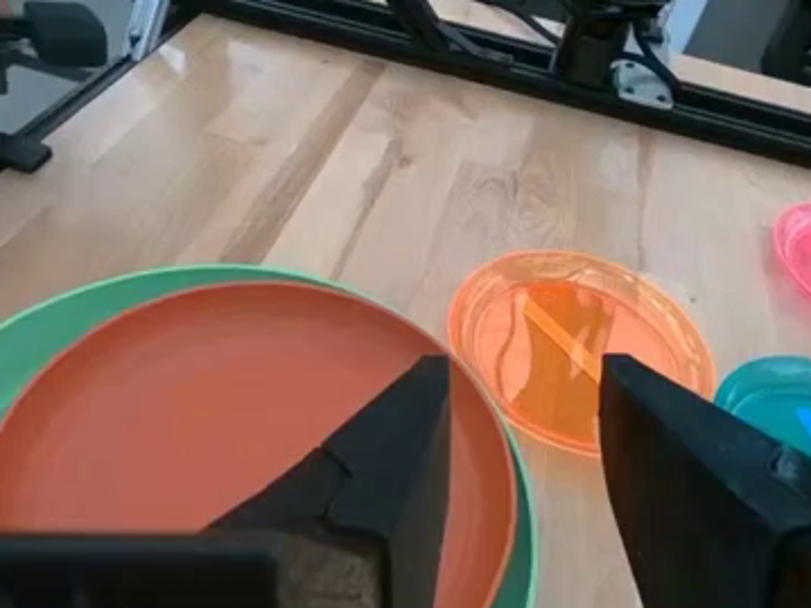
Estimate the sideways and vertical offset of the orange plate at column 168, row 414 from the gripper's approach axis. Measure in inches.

5.1 inches left and 4.5 inches down

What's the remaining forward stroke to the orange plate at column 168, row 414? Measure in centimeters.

about 16.8 centimeters

